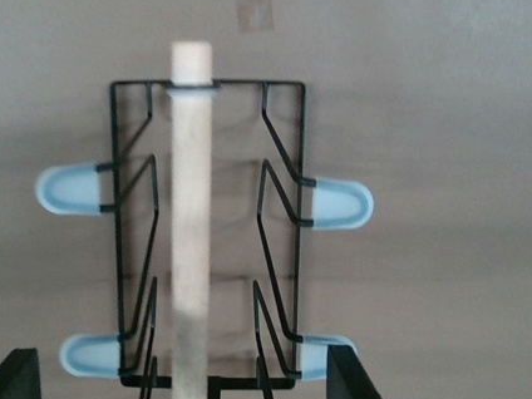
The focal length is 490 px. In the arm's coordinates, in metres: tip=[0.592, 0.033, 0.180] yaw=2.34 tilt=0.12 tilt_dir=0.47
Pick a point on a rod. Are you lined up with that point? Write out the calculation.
Rod: pixel (190, 242)
Where the gripper would land: (189, 334)
Error right in the image ≈ 0.002 m
Error up in the image ≈ 0.035 m
Image right, in the arm's axes = (cos(yaw), sin(yaw)) = (cos(2.34), sin(2.34)) = (-0.696, 0.718)
Image up, in the arm's axes = (-sin(yaw), cos(yaw)) = (-0.718, -0.696)
Move = error right × image right + error up × image up = 0.002 × (-0.696, 0.718) + 0.035 × (-0.718, -0.696) = (-0.027, -0.023) m
Target = tip + move = (0.592, 0.033) + (-0.027, -0.023) = (0.565, 0.010) m
Length of the move = √((-0.027)² + (-0.023)²) = 0.035 m
Lined up (within 0.02 m)? 0.035 ≥ 0.02, so no
